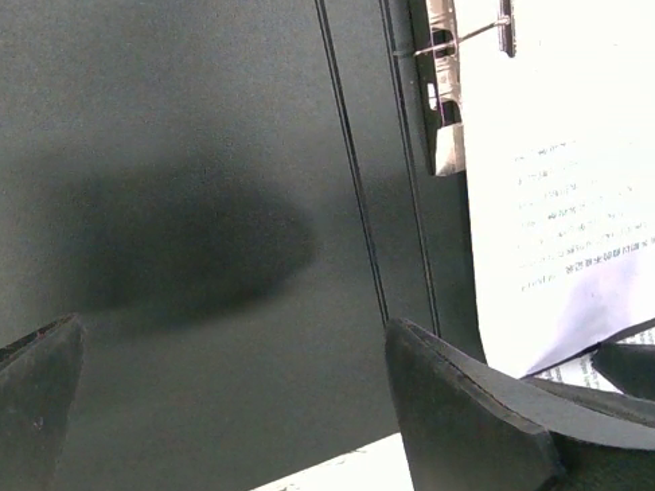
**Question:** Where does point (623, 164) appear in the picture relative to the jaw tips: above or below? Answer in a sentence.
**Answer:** In the picture, point (623, 164) is above the jaw tips.

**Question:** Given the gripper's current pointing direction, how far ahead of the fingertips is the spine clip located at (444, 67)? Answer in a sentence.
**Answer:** Counting only the direction the gripper points, the spine clip located at (444, 67) is ahead of the jaw tips by 6.9 centimetres.

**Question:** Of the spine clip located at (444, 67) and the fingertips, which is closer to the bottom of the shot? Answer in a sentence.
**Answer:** The fingertips are closer to the bottom edge than the spine clip located at (444, 67).

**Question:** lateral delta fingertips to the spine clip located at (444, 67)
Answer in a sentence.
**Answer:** The off-center distance of the spine clip located at (444, 67) from the gripper centerline is 6.5 centimetres right.

